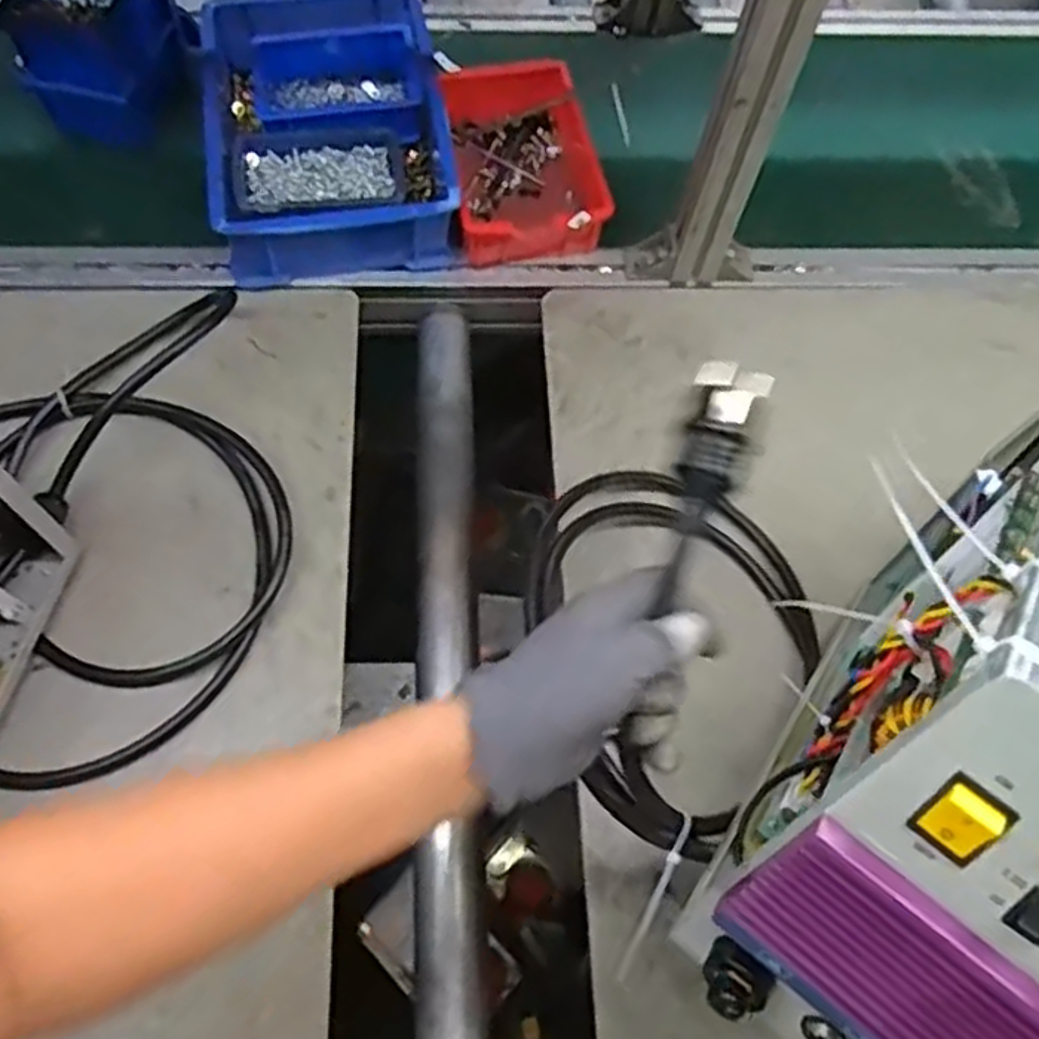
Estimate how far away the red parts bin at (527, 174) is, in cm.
86.4
